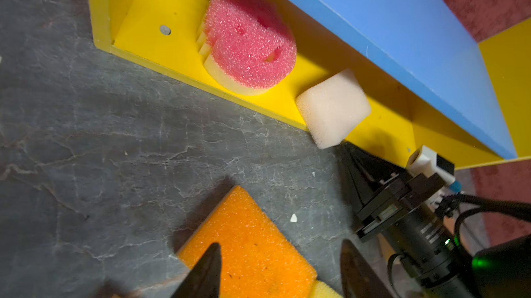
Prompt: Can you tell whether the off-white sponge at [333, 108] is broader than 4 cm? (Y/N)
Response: Y

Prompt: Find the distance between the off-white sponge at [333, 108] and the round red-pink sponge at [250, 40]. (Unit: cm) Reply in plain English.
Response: My estimate is 12.8 cm.

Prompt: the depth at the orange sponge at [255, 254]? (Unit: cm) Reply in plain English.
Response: Somewhere near 19.0 cm.

